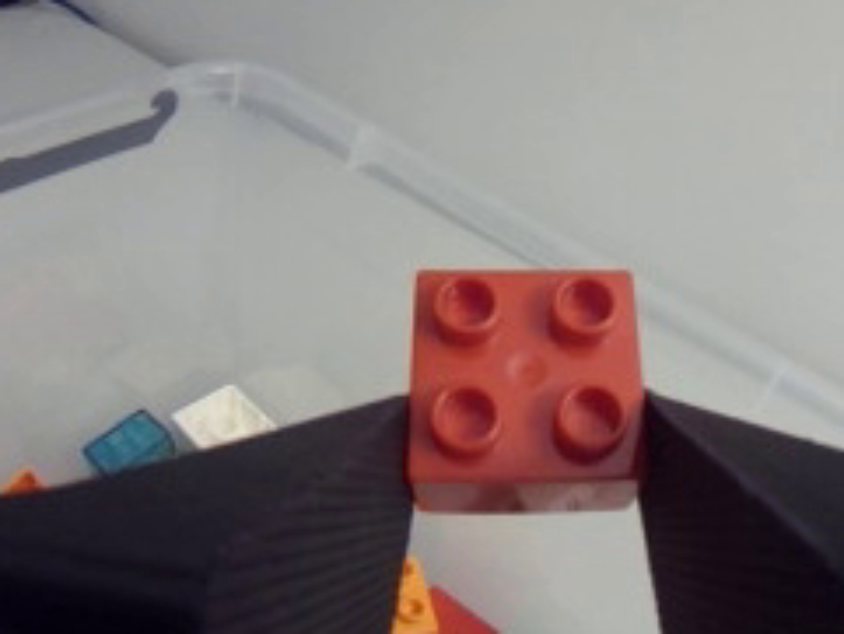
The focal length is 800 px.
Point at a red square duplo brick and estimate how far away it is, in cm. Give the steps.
Location: (527, 338)
Edges: (525, 271), (525, 509)
Size in pixels = 509 - 271 = 238 px
Real size ≈ 3.2 cm
Distance = focal length × real size / size in pixels = 800 × 3.2 / 238 = 10.8 cm
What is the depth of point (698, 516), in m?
0.073
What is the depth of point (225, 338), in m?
0.302
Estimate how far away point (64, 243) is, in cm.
22.9
